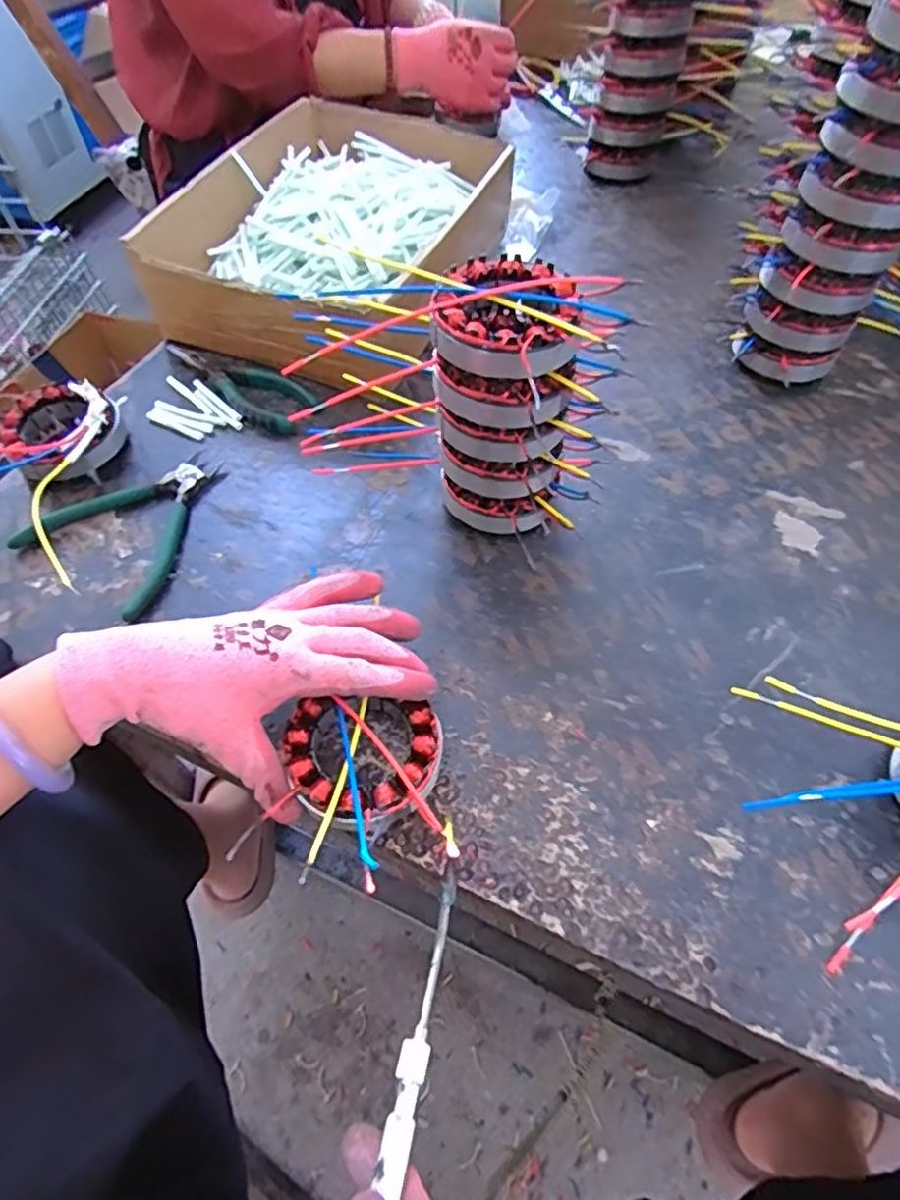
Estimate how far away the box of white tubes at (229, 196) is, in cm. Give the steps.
Opposite edges: (123, 237), (502, 237)
Physical size: about 36.8 cm
Size in pixels = 502 - 123 = 379 px
Focal length: about 640 px
Distance = focal length * physical size / size in pixels = 640 * 36.8 / 379 = 62.1 cm
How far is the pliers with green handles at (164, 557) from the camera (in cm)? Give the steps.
Opposite edges: (216, 472), (121, 619)
Physical size: about 13.1 cm
Size in pixels = sqrt((216 - 121)^2 + (619 - 472)^2) = 175 px
Distance = focal length * physical size / size in pixels = 640 * 13.1 / 175 = 47.9 cm
